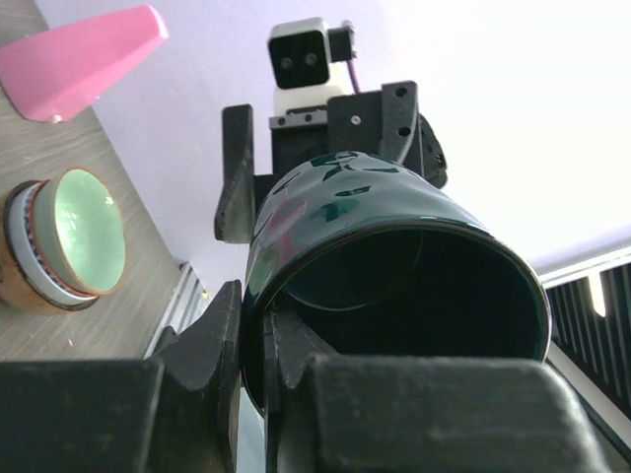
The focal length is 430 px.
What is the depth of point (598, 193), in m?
0.761
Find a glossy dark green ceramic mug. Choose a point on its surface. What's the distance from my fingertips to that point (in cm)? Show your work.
Where the fingertips would meet: pixel (248, 290), depth ≈ 14.9 cm
Glossy dark green ceramic mug: pixel (388, 268), depth ≈ 17.9 cm
Ahead = object depth - fingertip depth = 17.9 - 14.9 = 3.0 cm
Right of the fingertips ≈ 5.8 cm
Down from the fingertips ≈ -0.5 cm
Distance = √(ahead² + right² + down²) = √(3.0² + 5.8² + (-0.5)²) = 6.5 cm
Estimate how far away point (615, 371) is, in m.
3.149
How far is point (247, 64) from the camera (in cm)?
71.2
